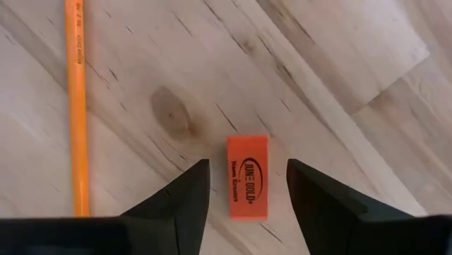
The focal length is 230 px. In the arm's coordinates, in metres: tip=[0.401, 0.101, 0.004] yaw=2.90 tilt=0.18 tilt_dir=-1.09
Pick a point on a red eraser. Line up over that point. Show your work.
Red eraser: pixel (248, 176)
Going straight down, the gripper lands at: (252, 167)
Gap right in the picture ≈ -0.001 m
Gap up in the picture ≈ -0.003 m
Picture right, in the arm's axes = (cos(yaw), sin(yaw)) = (cos(2.90), sin(2.90)) = (-0.971, 0.239)
Picture up, in the arm's axes = (-sin(yaw), cos(yaw)) = (-0.239, -0.971)
Move = gap right × picture right + gap up × picture up = -0.001 × (-0.971, 0.239) + (-0.003) × (-0.239, -0.971) = (0.002, 0.003) m
Goal = tip + move = (0.401, 0.101) + (0.002, 0.003) = (0.403, 0.104) m
Length of the move = √(0.002² + 0.003²) = 0.004 m
Lined up already (within 0.02 m)? 0.004 < 0.02, so yes
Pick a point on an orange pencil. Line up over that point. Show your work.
Orange pencil: pixel (78, 106)
Going straight down, the gripper lands at: (252, 167)
Gap right in the picture ≈ -0.086 m
Gap up in the picture ≈ 0.027 m
Picture right, in the arm's axes = (cos(yaw), sin(yaw)) = (cos(2.90), sin(2.90)) = (-0.971, 0.239)
Picture up, in the arm's axes = (-sin(yaw), cos(yaw)) = (-0.239, -0.971)
Move = gap right × picture right + gap up × picture up = -0.086 × (-0.971, 0.239) + 0.027 × (-0.239, -0.971) = (0.077, -0.047) m
Goal = tip + move = (0.401, 0.101) + (0.077, -0.047) = (0.478, 0.054) m
Length of the move = √(0.077² + (-0.047)²) = 0.090 m
Lined up already (within 0.02 m)? 0.090 ≥ 0.02, so no
